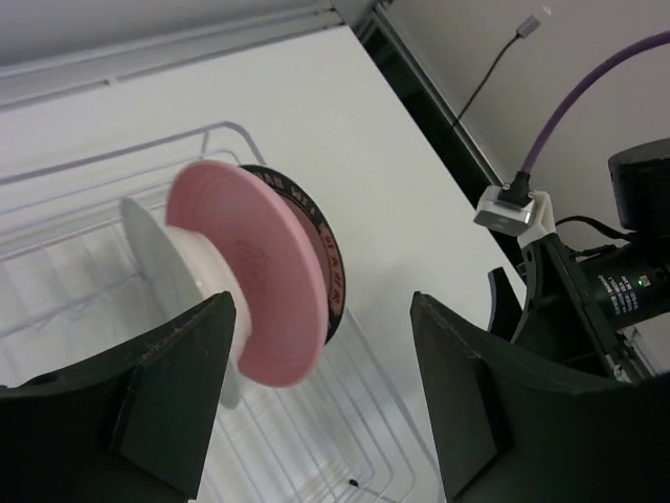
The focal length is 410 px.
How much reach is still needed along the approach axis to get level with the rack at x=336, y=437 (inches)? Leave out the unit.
2.1
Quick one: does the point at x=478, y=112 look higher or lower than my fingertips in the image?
higher
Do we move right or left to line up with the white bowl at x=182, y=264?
left
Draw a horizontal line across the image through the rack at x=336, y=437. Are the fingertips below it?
no
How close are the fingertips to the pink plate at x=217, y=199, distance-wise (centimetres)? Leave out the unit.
22.3
